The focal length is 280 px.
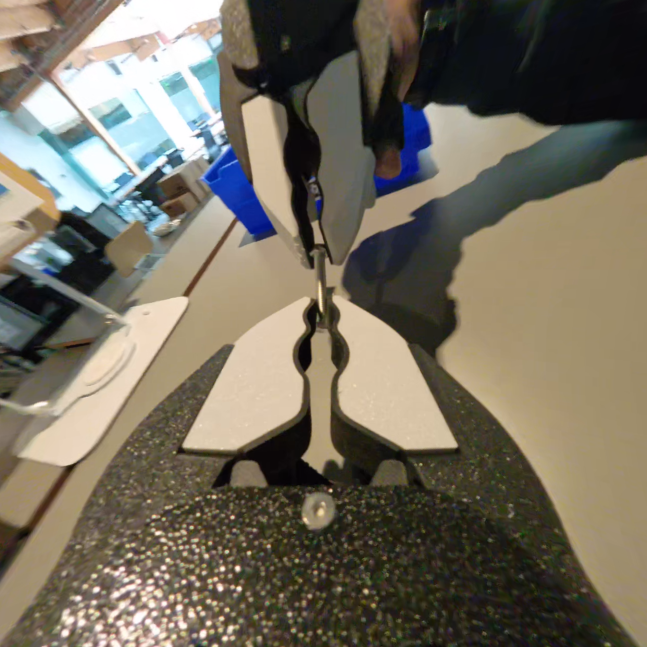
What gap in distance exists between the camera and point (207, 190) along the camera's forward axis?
8.513 ft

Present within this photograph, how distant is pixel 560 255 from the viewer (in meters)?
0.196

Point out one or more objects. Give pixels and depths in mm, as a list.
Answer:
- small silver nut (318, 250): 146 mm
- beige table (544, 333): 167 mm
- blue bin (235, 194): 389 mm

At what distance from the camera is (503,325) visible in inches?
7.10

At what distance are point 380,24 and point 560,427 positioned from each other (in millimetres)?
200

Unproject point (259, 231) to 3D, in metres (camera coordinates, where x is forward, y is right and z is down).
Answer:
(0.441, -0.102, -0.146)

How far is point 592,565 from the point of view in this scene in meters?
0.105

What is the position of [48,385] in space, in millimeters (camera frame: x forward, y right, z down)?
(1474, -1480, 337)

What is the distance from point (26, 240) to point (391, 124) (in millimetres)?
430

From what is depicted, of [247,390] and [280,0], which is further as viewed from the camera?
[280,0]

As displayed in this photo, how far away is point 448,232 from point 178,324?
330 millimetres

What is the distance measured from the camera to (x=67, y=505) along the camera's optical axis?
23.3 cm

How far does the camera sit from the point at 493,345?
0.174m

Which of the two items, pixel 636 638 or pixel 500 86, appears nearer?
pixel 636 638

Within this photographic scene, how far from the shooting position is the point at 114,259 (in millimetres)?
1609

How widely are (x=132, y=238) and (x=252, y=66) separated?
200.8 centimetres

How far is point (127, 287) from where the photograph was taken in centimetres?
176.3

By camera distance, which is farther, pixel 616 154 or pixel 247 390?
pixel 616 154
